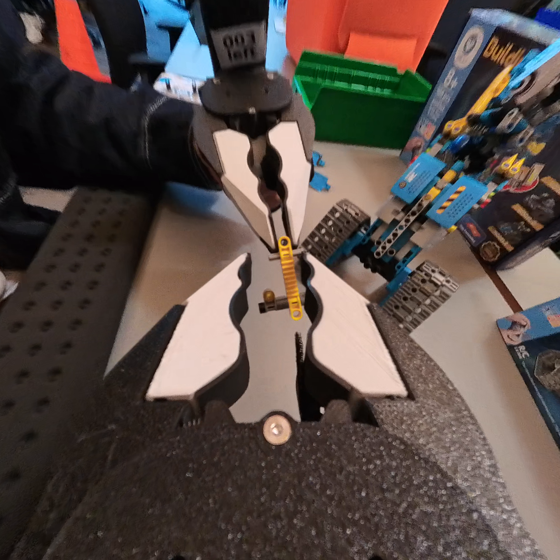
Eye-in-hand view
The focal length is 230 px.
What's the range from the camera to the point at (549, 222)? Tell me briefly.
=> I'd estimate 11.6 inches.
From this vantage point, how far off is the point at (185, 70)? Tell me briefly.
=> Around 24.5 inches.
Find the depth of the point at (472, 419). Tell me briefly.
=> About 2.2 inches from the camera.
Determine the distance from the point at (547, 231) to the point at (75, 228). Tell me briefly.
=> About 22.7 inches.
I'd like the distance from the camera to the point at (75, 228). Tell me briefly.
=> I'd estimate 10.6 inches.
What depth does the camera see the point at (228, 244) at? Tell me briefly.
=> Around 12.6 inches.
